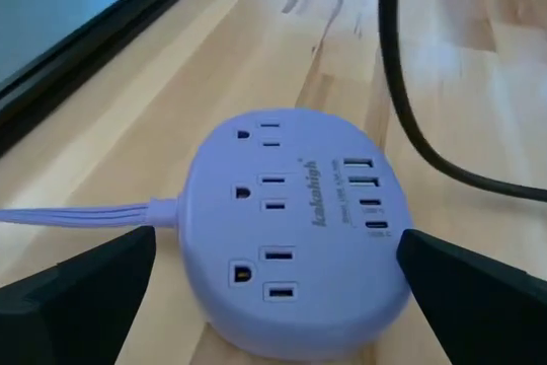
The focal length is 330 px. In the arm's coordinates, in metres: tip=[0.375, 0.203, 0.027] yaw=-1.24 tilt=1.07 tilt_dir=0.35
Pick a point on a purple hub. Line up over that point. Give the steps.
Purple hub: pixel (292, 228)
Where the gripper would land: (278, 247)
Error right in the picture ≈ 0.006 m
Error up in the picture ≈ 0.008 m
Picture right, in the arm's axes = (cos(yaw), sin(yaw)) = (cos(-1.24), sin(-1.24)) = (0.325, -0.946)
Picture up, in the arm's axes = (-sin(yaw), cos(yaw)) = (0.946, 0.325)
Move = error right × picture right + error up × picture up = 0.006 × (0.325, -0.946) + 0.008 × (0.946, 0.325) = (0.010, -0.003) m
Target = tip + move = (0.375, 0.203) + (0.010, -0.003) = (0.385, 0.200) m
Distance to move = √(0.010² + (-0.003)²) = 0.010 m
Lined up before moving (within 0.02 m)? 0.010 < 0.02, so yes
